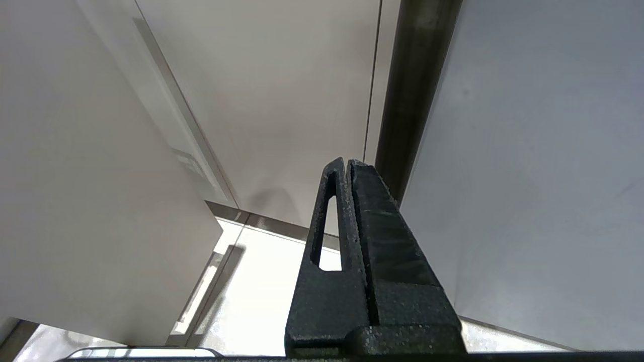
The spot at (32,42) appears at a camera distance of 322 mm.
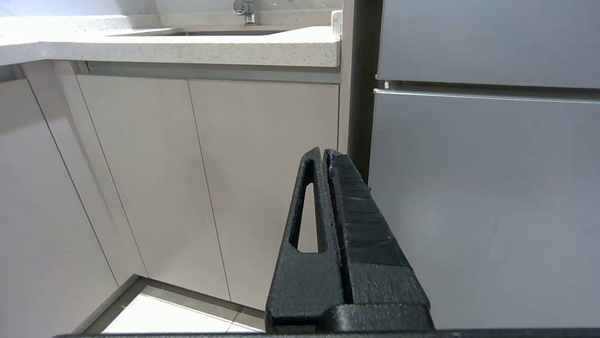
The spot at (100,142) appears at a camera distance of 794 mm.
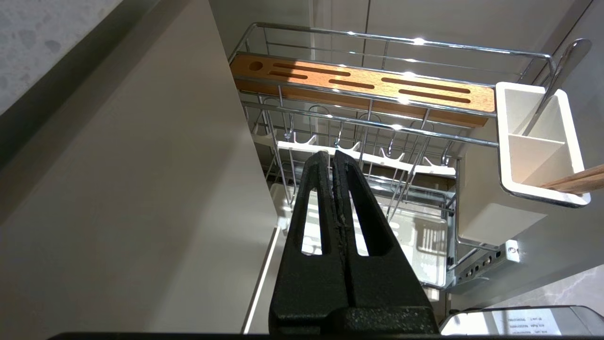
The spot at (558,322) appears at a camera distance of 506 mm.
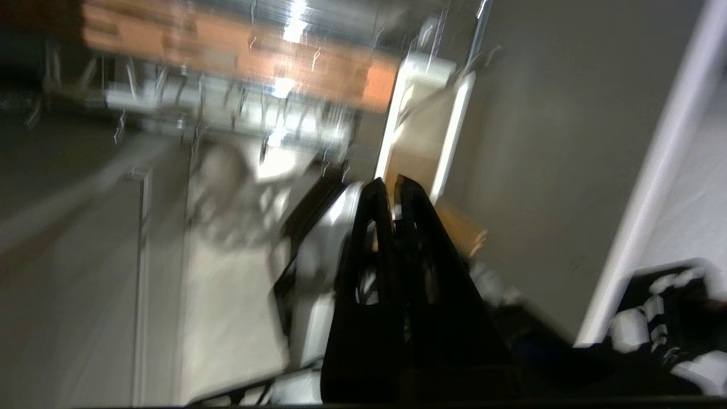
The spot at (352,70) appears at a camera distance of 369 mm.
